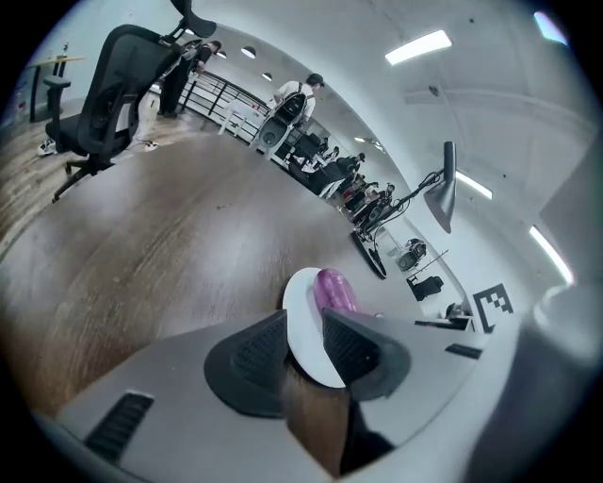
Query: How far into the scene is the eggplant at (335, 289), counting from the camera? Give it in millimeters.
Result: 161 millimeters.
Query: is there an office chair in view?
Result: yes, there's a black office chair in view.
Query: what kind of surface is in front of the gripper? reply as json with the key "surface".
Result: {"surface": "brown wooden table"}
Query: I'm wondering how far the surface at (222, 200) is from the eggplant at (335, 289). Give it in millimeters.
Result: 199 millimeters.
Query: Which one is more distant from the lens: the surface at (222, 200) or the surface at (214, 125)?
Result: The surface at (214, 125).
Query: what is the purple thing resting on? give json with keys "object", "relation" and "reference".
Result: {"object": "purple thing", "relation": "on", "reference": "white plate"}
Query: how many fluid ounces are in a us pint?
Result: there are 16 us fluid ounces in a us pint.
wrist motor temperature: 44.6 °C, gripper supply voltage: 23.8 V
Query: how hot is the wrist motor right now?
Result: the wrist motor is at 44.6 °C.
